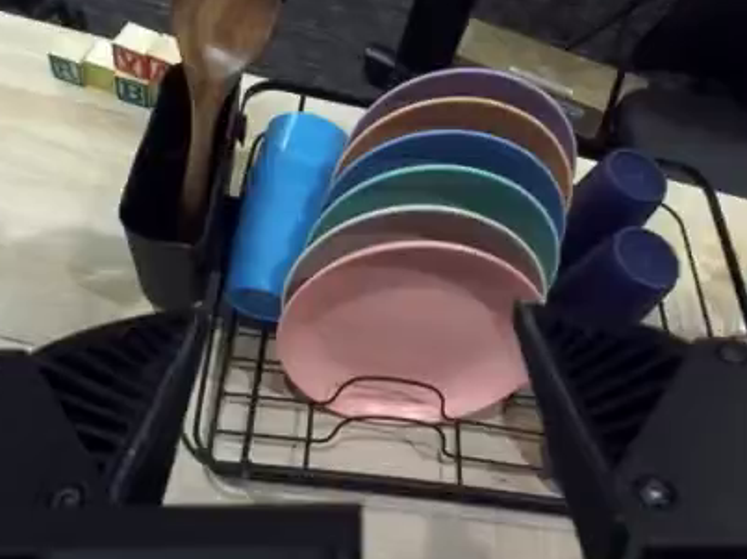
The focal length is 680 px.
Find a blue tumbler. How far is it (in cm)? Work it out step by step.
Position in the image: (278, 208)
Opposite edges: (238, 311), (312, 113)
Size in the image = sqrt((312 - 238)^2 + (311 - 113)^2) = 211 px
Real size ≈ 16.2 cm
Depth = focal length * real size / size in the image = 680 * 16.2 / 211 = 52.2 cm
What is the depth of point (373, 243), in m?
0.403
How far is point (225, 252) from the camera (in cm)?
50.2
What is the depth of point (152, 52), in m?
0.571
